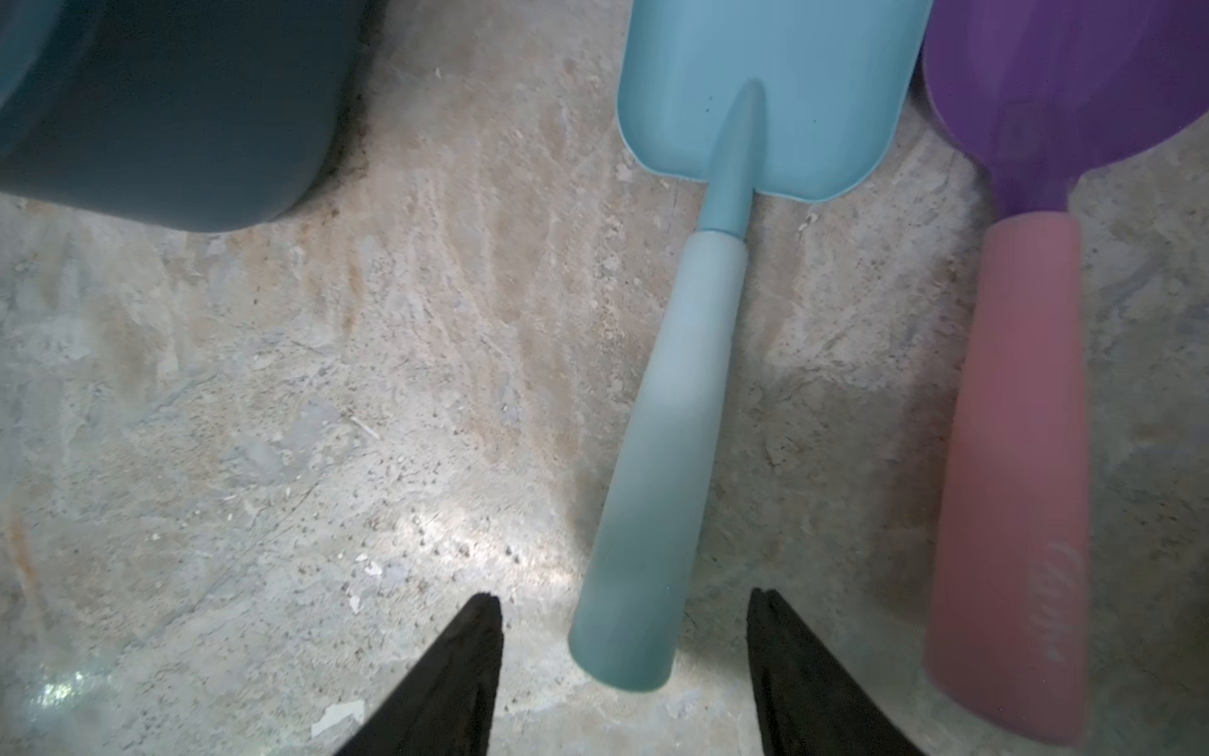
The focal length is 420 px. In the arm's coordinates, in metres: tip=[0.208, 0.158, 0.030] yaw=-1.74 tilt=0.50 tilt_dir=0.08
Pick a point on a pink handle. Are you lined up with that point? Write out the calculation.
Pink handle: pixel (1005, 652)
Where the gripper would land: (615, 616)
Error right in the picture ≈ 0.077 m
Error up in the picture ≈ 0.001 m
Picture right, in the arm's axes = (cos(yaw), sin(yaw)) = (cos(-1.74), sin(-1.74)) = (-0.168, -0.986)
Picture up, in the arm's axes = (-sin(yaw), cos(yaw)) = (0.986, -0.168)
Move = error right * picture right + error up * picture up = 0.077 * (-0.168, -0.986) + 0.001 * (0.986, -0.168) = (-0.012, -0.076) m
Goal = tip + move = (0.208, 0.158) + (-0.012, -0.076) = (0.196, 0.082) m
Length of the move = sqrt((-0.012)^2 + (-0.076)^2) = 0.077 m
Lined up (within 0.02 m)? 0.077 >= 0.02, so no
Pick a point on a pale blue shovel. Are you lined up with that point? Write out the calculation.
Pale blue shovel: pixel (762, 92)
Where the gripper would land: (615, 616)
Error right in the picture ≈ 0.036 m
Error up in the picture ≈ 0.121 m
Picture right, in the arm's axes = (cos(yaw), sin(yaw)) = (cos(-1.74), sin(-1.74)) = (-0.168, -0.986)
Picture up, in the arm's axes = (-sin(yaw), cos(yaw)) = (0.986, -0.168)
Move = error right * picture right + error up * picture up = 0.036 * (-0.168, -0.986) + 0.121 * (0.986, -0.168) = (0.113, -0.056) m
Goal = tip + move = (0.208, 0.158) + (0.113, -0.056) = (0.321, 0.102) m
Length of the move = sqrt(0.113^2 + (-0.056)^2) = 0.126 m
Lined up (within 0.02 m)? 0.126 >= 0.02, so no
